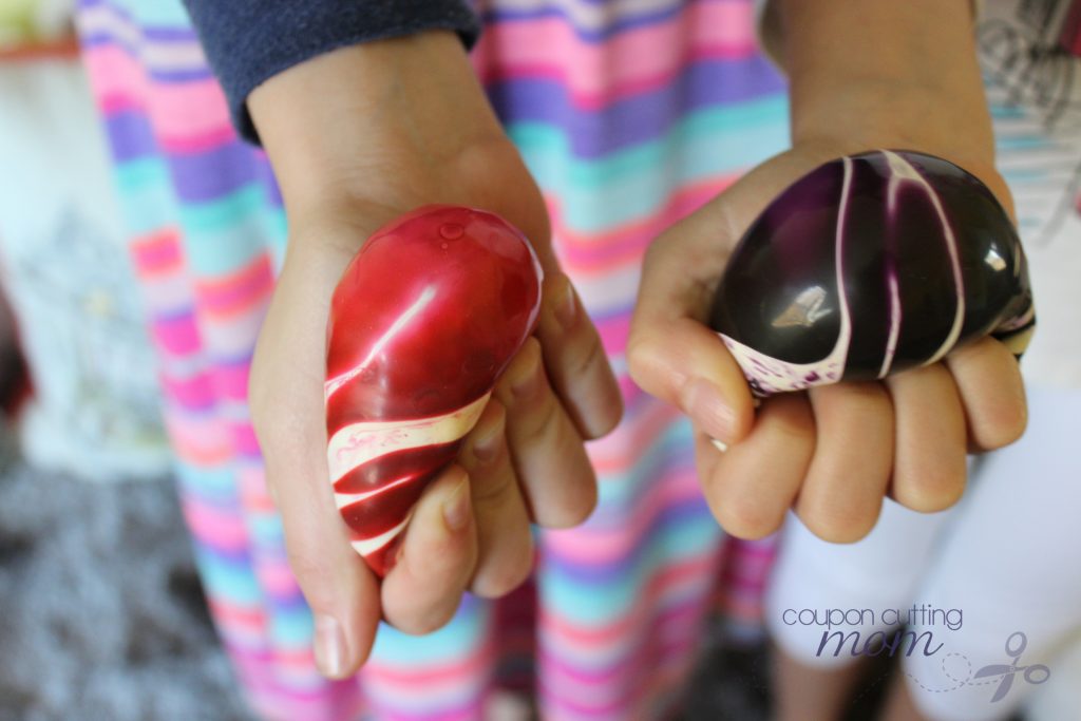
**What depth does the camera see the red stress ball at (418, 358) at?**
0.263 m

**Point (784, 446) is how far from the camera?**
0.286 m

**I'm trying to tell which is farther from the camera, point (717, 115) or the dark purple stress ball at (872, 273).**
point (717, 115)

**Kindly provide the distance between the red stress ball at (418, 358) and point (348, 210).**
0.041 m

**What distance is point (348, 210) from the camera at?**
0.289 m

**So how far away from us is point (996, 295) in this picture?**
0.276 m

